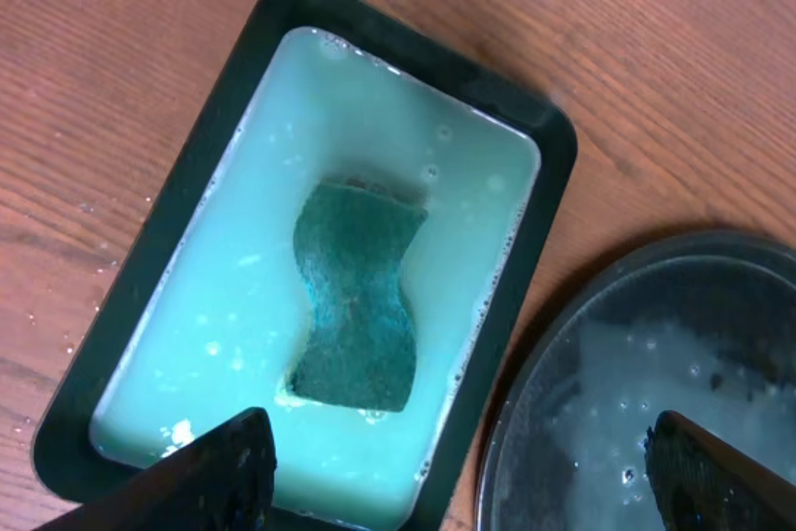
The gripper is lined up with the black tray at (80, 477) once it moves 0.174 meters left and 0.110 meters down.
From the hand's current position, the dark green sponge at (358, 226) is to the left.
From the lens, the black tray at (80, 477) is about 0.217 meters away.
